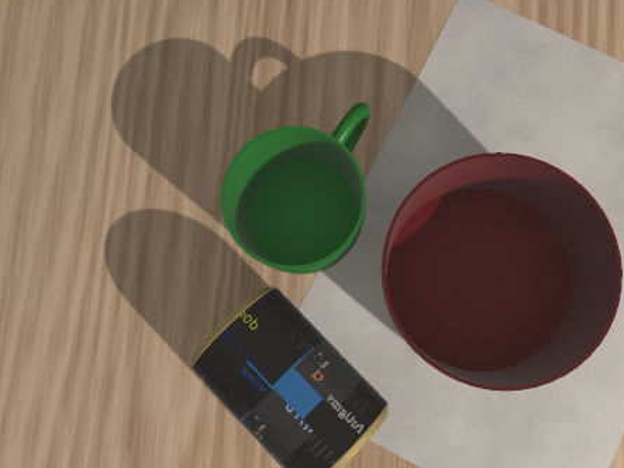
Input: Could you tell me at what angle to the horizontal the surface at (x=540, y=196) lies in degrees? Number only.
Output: 87
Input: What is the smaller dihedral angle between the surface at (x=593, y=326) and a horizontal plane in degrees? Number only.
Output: 89
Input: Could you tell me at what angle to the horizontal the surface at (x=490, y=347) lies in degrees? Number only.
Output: 0
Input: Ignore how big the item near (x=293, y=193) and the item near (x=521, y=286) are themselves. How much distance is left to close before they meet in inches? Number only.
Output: 0.7
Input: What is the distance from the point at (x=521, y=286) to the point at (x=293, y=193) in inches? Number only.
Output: 6.8
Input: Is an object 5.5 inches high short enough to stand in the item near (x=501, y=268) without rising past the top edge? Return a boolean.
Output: false
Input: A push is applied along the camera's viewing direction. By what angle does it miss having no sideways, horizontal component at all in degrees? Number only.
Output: 8
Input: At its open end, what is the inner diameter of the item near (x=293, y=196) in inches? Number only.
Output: 3.3
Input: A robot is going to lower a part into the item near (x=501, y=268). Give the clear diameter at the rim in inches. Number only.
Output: 5.2
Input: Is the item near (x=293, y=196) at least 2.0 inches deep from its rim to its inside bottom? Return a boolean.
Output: true
